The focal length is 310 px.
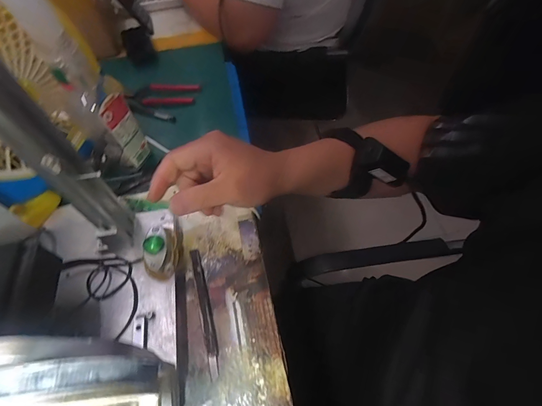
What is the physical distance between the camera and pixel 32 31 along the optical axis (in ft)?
1.001

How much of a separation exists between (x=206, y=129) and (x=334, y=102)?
1.938ft

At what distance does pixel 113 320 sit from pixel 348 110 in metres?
0.905

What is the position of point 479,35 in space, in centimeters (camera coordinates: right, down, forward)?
(62.0, -49.9, 91.4)

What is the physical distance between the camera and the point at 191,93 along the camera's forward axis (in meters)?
0.537

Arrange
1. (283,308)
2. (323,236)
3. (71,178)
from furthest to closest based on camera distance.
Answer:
1. (323,236)
2. (283,308)
3. (71,178)

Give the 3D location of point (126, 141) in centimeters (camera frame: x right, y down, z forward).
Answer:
(-20.4, -8.7, 43.4)

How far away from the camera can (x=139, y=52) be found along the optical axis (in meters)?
0.628

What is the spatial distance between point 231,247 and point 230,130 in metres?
0.217

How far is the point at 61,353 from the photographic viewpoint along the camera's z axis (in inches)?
6.50

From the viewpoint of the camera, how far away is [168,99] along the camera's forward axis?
0.544 m

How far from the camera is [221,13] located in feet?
2.037

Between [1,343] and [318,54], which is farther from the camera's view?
[318,54]

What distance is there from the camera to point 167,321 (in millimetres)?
335

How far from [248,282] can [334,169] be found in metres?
0.169

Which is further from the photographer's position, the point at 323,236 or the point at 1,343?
the point at 323,236

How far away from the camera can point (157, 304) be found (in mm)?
343

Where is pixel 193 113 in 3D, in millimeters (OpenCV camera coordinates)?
(-134, -155, 529)

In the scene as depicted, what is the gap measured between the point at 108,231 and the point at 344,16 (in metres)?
0.786

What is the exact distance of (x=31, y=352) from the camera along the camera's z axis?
6.14 inches

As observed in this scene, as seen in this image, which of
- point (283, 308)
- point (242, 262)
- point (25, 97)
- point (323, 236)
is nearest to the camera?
point (25, 97)

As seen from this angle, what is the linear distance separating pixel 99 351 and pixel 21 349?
3.8cm

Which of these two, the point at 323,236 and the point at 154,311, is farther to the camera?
the point at 323,236
